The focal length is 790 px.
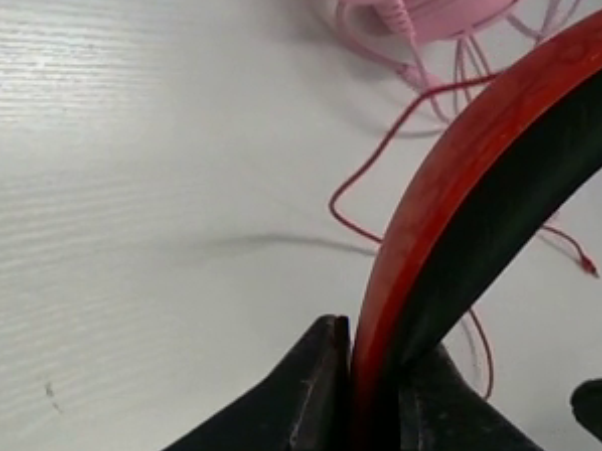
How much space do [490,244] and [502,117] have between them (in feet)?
0.057

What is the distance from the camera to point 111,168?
14.56 inches

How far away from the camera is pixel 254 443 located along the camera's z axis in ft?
0.281

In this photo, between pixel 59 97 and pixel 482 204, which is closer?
pixel 482 204

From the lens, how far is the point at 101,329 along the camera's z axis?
358 mm

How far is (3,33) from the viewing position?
345mm

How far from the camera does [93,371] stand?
353 millimetres

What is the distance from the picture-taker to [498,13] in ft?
1.481

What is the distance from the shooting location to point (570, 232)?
2.075 feet

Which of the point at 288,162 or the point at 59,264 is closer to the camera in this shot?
the point at 59,264

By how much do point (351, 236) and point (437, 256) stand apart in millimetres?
359

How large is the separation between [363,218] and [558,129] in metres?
0.371

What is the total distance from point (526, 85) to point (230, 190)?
0.314 meters

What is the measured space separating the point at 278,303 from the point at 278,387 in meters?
0.320

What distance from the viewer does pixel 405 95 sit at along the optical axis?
51.1 cm

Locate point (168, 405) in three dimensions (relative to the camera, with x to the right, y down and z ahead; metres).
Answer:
(-0.061, 0.084, 0.375)

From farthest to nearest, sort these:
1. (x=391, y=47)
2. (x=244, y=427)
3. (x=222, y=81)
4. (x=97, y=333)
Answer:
(x=391, y=47) → (x=222, y=81) → (x=97, y=333) → (x=244, y=427)

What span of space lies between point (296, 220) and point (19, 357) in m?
0.164

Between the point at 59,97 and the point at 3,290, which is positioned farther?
the point at 59,97

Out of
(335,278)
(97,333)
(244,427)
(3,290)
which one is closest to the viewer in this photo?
(244,427)

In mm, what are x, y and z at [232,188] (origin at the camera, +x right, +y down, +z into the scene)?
(-34, -19, 412)

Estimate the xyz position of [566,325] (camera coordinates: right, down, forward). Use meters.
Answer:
(0.215, 0.081, 0.615)

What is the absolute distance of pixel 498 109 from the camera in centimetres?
10.6
